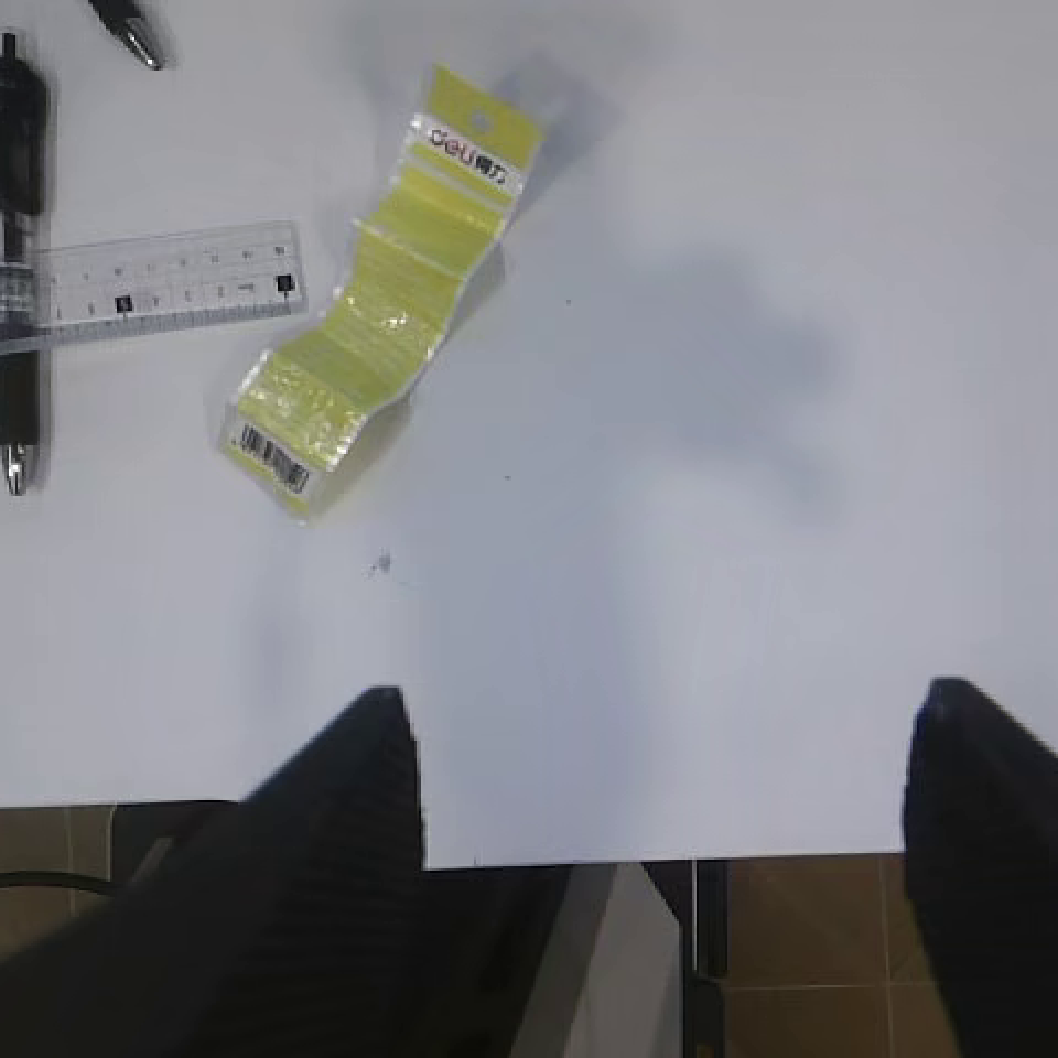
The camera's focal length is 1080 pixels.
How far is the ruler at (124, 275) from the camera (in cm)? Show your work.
True size ≈ 3.1 cm
Edges: (120, 240), (132, 335)
Size in pixels = √((132 - 120)² + (335 - 240)²) = 96 px
Depth = focal length × true size / size in pixels = 1080 × 3.1 / 96 = 34.9 cm
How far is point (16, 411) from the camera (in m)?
0.35
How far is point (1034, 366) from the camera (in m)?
0.34
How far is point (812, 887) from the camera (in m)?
1.12
